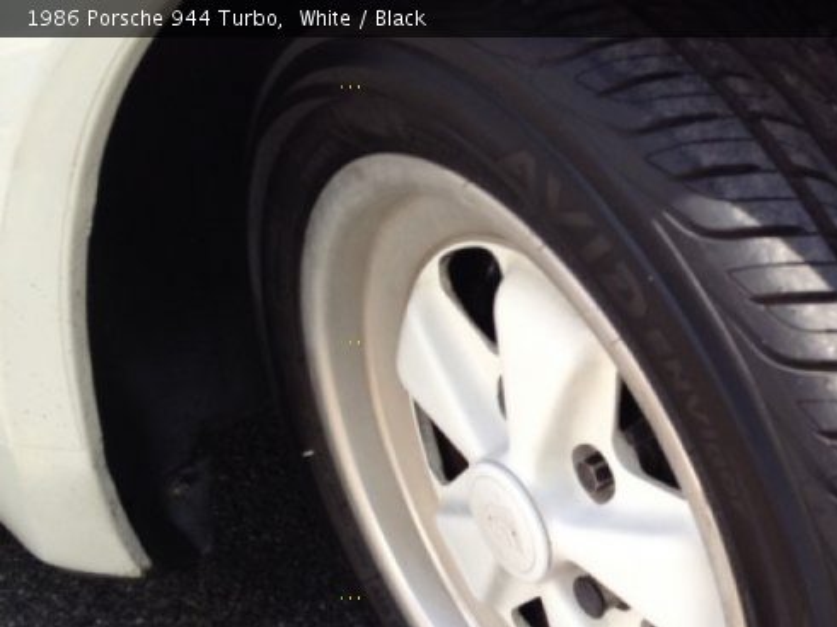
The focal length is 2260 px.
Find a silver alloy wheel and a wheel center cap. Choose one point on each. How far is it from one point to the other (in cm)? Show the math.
Silver alloy wheel: pixel (527, 501), depth ≈ 129.3 cm
Wheel center cap: pixel (508, 520), depth ≈ 131.0 cm
Offset across the image ≈ 1.6 cm
Depth offset = 131.0 - 129.3 = 1.7 cm
Total distance = √(offset across the image² + depth offset²) = √(1.6² + 1.7²) = 2.3 cm
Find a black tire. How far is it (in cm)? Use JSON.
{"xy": [798, 435], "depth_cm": 108.4}
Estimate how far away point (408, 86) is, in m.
1.164
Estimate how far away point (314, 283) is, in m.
1.347
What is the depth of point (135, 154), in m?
1.318
